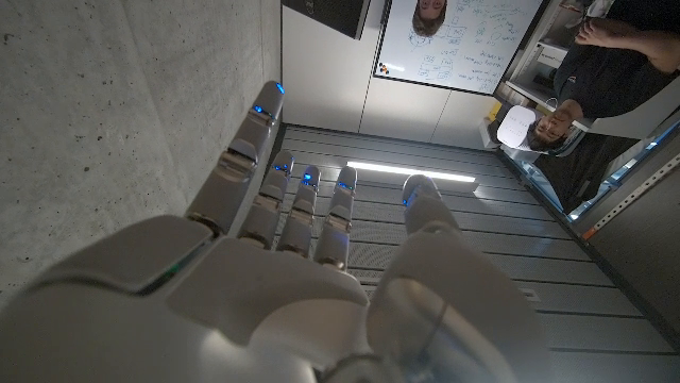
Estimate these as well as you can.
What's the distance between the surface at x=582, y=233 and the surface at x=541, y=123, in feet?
around 3.4 ft
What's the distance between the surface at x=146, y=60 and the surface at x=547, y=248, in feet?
around 8.4 ft
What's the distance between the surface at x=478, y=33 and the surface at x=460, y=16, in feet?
around 0.7 ft
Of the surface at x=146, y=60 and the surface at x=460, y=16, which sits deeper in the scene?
the surface at x=460, y=16
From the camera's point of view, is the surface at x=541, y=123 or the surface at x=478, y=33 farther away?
the surface at x=478, y=33
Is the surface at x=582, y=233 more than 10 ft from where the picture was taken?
nope
